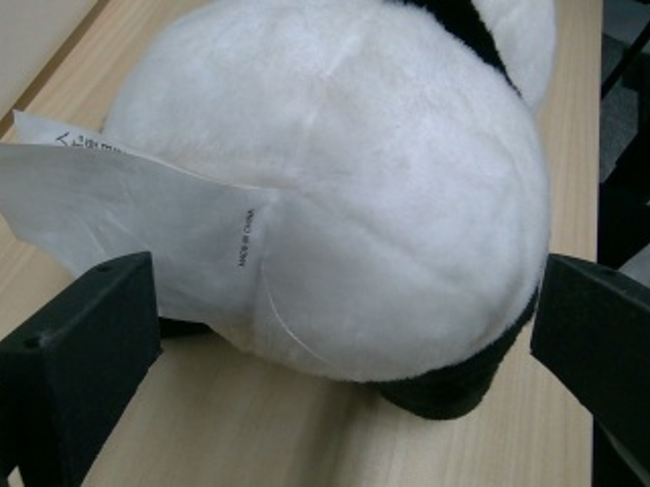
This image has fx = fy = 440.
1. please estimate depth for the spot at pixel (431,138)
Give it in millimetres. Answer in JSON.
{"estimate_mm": 95}
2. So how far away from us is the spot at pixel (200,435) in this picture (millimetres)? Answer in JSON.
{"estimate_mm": 172}
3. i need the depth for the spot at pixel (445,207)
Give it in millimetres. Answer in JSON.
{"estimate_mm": 93}
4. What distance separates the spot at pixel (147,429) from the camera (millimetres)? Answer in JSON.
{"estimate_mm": 171}
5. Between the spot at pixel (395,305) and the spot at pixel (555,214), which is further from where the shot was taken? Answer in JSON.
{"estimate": "spot at pixel (555,214)"}
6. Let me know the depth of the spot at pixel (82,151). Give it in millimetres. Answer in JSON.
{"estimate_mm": 80}
